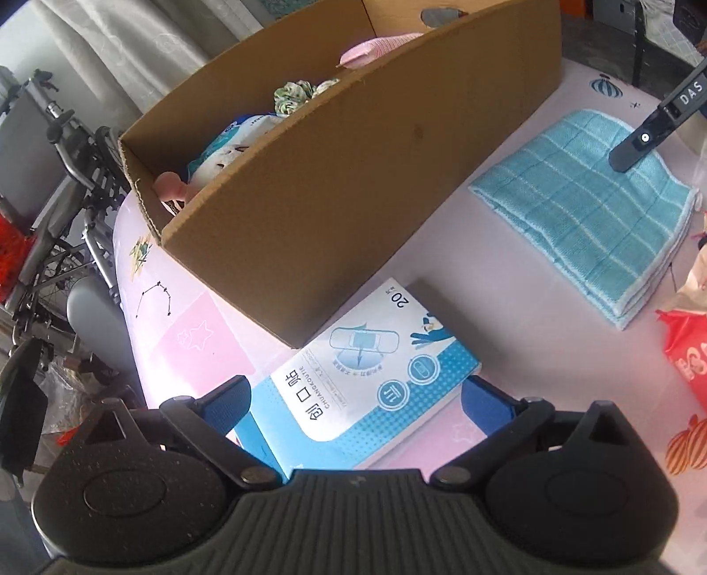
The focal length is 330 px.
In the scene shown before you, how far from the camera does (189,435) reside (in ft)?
0.23

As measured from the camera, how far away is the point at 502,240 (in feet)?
0.69

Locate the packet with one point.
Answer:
(376, 376)

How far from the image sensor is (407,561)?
0.124 ft

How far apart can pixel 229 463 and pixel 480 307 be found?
0.574 ft

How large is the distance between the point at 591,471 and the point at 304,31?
0.49 m

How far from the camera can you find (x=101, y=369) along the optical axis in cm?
89.7

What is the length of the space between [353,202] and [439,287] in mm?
82

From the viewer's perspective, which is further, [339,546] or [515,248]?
[515,248]

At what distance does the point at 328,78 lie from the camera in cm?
38.3

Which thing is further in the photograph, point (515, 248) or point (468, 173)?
point (468, 173)

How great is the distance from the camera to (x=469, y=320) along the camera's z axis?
19.6 cm

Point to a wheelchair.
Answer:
(58, 186)

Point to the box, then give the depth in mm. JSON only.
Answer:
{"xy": [354, 186], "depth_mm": 167}

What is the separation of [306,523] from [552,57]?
1.291ft

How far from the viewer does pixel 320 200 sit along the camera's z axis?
0.516 ft

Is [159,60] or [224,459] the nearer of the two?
[224,459]

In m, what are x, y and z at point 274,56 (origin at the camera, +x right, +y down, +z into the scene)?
(-0.102, -0.309, 0.324)

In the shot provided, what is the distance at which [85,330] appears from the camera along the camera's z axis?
58.1 centimetres

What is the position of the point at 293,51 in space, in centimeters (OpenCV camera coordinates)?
(-8.0, -32.3, 33.3)
